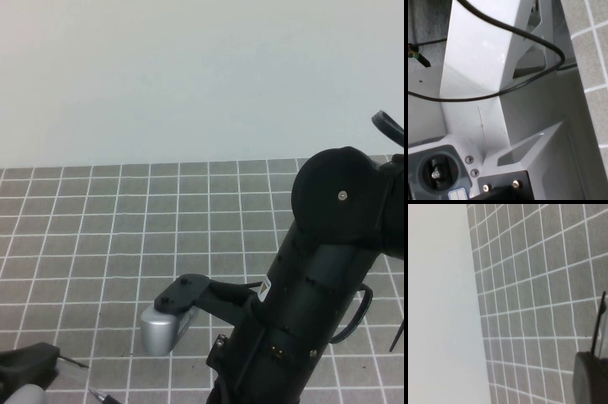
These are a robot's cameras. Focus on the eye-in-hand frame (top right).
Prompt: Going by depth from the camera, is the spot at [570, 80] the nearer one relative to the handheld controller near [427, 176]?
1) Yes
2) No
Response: 2

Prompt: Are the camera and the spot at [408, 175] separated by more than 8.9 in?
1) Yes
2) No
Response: 1

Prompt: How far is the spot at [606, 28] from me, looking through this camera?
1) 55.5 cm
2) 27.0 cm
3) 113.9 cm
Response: 2

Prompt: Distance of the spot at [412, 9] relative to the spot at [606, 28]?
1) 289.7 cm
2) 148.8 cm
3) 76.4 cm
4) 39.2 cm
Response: 2

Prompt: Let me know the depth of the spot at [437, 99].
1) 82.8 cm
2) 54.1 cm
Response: 2

